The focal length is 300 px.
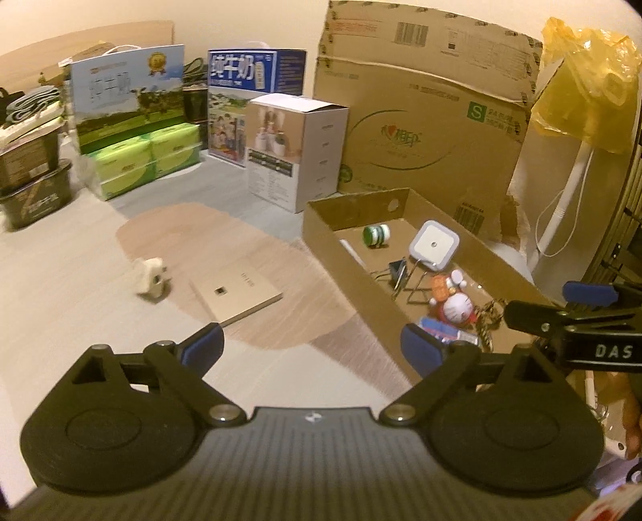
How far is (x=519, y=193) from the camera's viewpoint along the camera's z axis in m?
0.90

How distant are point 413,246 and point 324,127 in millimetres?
243

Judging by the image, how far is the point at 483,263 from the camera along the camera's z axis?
1.316 feet

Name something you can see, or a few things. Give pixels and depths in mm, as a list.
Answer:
- small white plug (150, 278): 313 mm
- green-capped bottle (377, 236): 449 mm
- white square night light (434, 244): 420 mm
- round cat toy (456, 309): 323 mm
- tan wall plate (236, 295): 347 mm
- shallow cardboard tray (321, 229): 395 mm

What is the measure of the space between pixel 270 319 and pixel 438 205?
35.7 centimetres

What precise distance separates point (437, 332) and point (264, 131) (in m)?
0.41

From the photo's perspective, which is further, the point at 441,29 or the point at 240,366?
the point at 441,29

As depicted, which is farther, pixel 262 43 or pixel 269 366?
pixel 262 43

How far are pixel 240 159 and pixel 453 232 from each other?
0.48 metres

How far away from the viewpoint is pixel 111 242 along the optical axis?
404mm

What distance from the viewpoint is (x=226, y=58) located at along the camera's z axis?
1.754 ft

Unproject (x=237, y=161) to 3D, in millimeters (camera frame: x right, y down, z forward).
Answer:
(-176, -216, 663)

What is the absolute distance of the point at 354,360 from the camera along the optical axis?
0.30m

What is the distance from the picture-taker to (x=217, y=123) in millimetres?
646

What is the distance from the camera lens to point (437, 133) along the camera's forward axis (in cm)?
43.6

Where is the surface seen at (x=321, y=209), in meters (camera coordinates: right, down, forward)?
(0.012, -0.067, 0.446)

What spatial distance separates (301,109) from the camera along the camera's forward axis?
0.42 meters

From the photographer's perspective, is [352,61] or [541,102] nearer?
[352,61]
